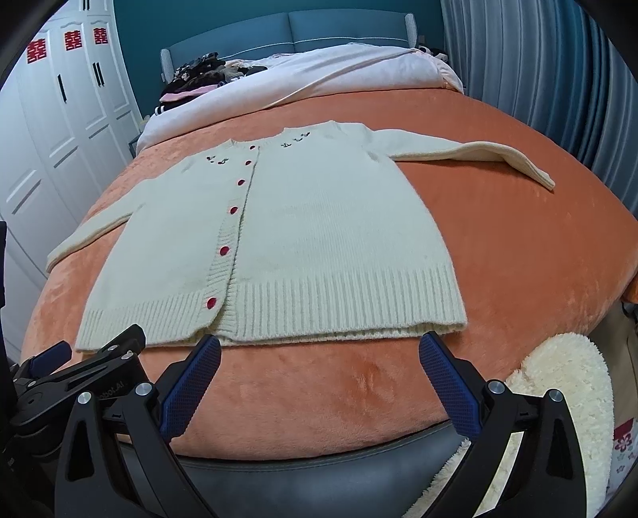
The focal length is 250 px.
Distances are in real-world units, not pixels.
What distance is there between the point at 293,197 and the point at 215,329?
0.21 m

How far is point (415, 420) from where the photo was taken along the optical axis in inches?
6.24

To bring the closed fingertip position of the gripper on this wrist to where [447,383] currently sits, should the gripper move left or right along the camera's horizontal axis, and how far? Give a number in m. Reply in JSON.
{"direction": "right", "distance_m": 0.049}

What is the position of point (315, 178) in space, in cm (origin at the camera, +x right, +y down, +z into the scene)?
(-0.6, -14.2, 37.1)

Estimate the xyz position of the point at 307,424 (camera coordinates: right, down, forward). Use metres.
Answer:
(-0.009, 0.117, 0.159)

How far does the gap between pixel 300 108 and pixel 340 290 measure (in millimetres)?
804

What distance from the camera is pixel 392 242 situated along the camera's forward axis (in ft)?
0.87

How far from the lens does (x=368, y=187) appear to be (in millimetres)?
337

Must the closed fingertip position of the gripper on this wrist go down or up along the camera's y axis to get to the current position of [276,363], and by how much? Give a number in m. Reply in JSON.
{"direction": "down", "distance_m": 0.044}

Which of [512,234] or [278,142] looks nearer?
[512,234]

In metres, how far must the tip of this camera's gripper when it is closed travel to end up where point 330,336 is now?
0.08

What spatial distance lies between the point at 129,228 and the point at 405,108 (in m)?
0.85

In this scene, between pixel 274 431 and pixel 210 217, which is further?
pixel 210 217

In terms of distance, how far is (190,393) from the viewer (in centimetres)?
7.6

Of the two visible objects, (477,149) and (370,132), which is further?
(370,132)

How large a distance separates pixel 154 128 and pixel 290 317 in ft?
3.70

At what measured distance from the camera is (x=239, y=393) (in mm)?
179

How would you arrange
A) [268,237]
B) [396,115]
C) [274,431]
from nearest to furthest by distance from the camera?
[274,431] < [268,237] < [396,115]

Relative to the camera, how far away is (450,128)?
54.0cm

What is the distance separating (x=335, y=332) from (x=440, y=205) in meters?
0.23

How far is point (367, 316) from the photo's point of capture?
0.693 ft

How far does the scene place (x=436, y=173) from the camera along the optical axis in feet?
1.18

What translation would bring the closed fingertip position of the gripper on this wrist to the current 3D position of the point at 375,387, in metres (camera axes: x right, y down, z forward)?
(0.043, 0.056, 0.044)

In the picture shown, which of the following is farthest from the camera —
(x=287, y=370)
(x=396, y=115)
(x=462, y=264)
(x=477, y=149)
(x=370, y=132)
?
(x=396, y=115)

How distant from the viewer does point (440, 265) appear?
23.6cm

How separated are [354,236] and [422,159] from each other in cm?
25.0

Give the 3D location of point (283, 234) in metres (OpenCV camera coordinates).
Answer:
(-0.044, -0.042, 0.299)
